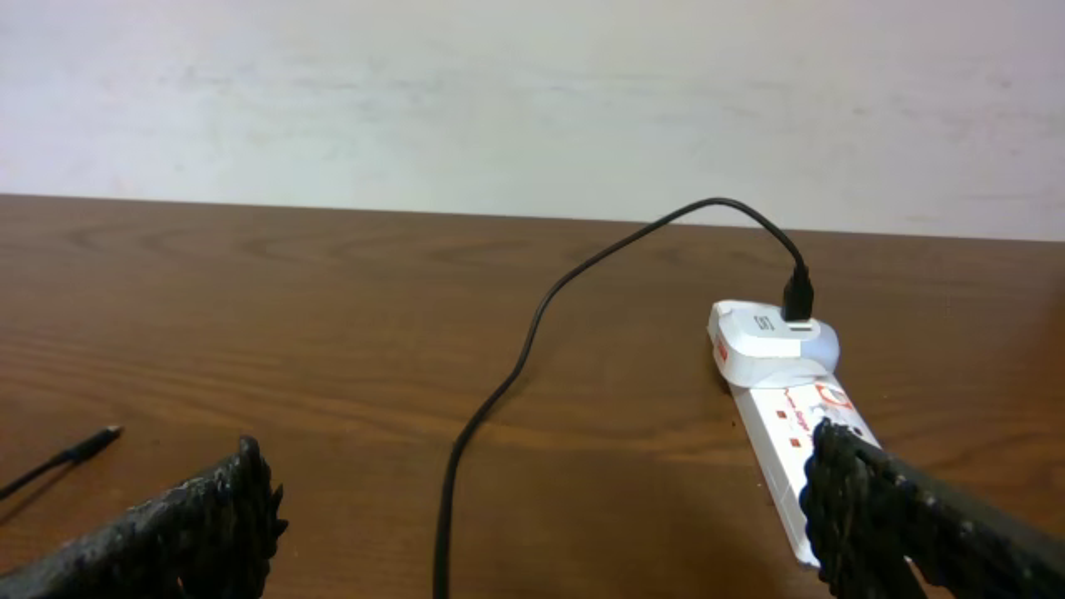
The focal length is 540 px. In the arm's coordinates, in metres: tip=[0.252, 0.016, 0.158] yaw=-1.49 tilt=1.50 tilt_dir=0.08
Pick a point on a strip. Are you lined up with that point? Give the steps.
Strip: pixel (781, 386)
Where the gripper would land if lowered vertically: below the image
Gap right in the image ≈ 0.154 m
Gap up in the image ≈ 0.197 m
Image right, in the arm's axes = (cos(yaw), sin(yaw)) = (cos(-1.49), sin(-1.49)) = (0.081, -0.997)
Image up, in the arm's axes = (-sin(yaw), cos(yaw)) = (0.997, 0.081)
Move = gap right * image right + gap up * image up = 0.154 * (0.081, -0.997) + 0.197 * (0.997, 0.081) = (0.209, -0.138) m
New position = tip + move = (0.252, 0.016) + (0.209, -0.138) = (0.461, -0.122) m
Length of the move = sqrt(0.209^2 + (-0.138)^2) = 0.250 m
Lined up (within 0.02 m)? 0.250 >= 0.02, so no
